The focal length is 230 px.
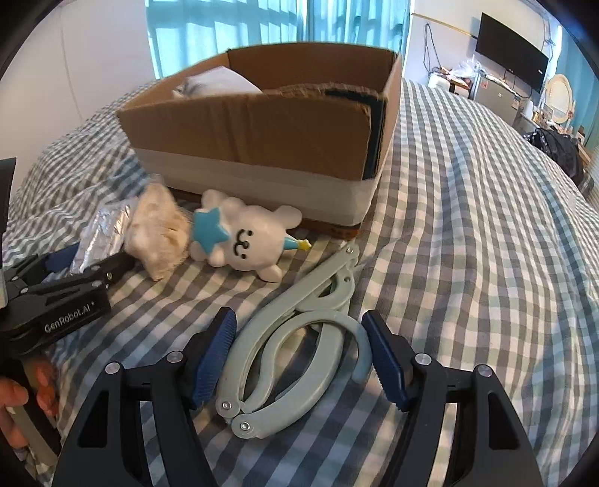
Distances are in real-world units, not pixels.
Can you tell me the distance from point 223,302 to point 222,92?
5.78 inches

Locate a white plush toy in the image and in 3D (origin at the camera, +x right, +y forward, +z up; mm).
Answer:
[247, 236], at (-31, 137, 9)

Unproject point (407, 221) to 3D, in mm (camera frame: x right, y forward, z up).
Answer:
(89, 174, 24)

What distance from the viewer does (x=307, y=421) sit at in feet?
0.300

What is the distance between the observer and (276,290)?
5.97 inches

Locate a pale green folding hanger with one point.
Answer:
(300,337)

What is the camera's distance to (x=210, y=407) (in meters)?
0.095

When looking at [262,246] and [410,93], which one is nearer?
[262,246]

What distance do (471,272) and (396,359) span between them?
0.097 meters

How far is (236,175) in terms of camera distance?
0.464ft

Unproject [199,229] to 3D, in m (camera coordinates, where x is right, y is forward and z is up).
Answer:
(-0.063, 0.136, 0.014)

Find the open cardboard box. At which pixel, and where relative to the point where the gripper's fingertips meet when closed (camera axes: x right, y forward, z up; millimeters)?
[262,135], offset (-21, -19, 98)

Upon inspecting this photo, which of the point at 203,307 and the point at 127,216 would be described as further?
the point at 127,216

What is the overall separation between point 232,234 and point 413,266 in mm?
120

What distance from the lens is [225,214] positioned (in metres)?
0.137

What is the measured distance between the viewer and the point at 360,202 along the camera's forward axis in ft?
0.447

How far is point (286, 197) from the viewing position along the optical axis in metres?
0.145

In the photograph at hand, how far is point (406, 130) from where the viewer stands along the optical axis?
0.835ft

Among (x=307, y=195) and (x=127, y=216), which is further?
(x=127, y=216)

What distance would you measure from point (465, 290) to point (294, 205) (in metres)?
0.125
